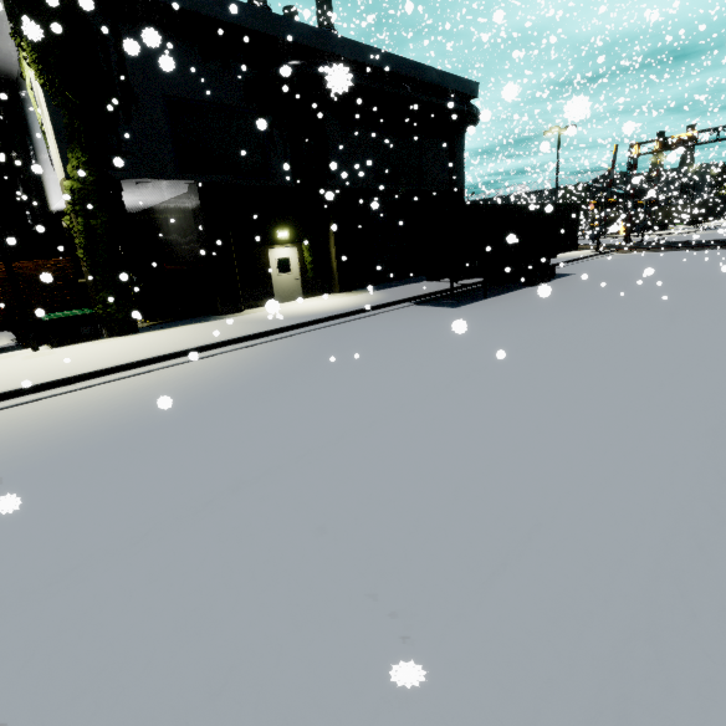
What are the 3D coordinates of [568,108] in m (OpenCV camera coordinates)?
(0.97, -1.20, 1.87)

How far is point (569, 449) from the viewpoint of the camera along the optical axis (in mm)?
4883

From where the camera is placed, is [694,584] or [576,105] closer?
[576,105]

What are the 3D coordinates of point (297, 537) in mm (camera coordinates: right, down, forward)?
(-620, 1650, 3771)

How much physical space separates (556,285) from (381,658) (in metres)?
18.5

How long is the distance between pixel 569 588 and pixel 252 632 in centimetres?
237

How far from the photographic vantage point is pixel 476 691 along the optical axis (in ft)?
7.92

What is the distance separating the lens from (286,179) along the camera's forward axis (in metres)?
17.0

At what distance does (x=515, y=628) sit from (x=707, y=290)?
16342 millimetres

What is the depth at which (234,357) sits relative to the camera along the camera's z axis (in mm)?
10424

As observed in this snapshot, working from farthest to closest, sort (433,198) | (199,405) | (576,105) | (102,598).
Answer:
(433,198) → (199,405) → (102,598) → (576,105)

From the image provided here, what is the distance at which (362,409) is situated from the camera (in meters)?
6.51

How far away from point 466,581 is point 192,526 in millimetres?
2707

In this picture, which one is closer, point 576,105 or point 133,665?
point 576,105

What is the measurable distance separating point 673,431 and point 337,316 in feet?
34.1

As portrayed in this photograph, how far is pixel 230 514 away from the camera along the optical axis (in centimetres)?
419

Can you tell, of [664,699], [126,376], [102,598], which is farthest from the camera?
[126,376]

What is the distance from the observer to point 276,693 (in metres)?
2.48

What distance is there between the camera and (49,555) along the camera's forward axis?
3800mm

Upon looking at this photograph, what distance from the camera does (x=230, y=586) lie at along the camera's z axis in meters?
3.30

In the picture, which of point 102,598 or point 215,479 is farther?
point 215,479

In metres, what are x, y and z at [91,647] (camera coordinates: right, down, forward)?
(-1.95, 2.04, 2.86)

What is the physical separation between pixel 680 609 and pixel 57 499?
6.14 metres
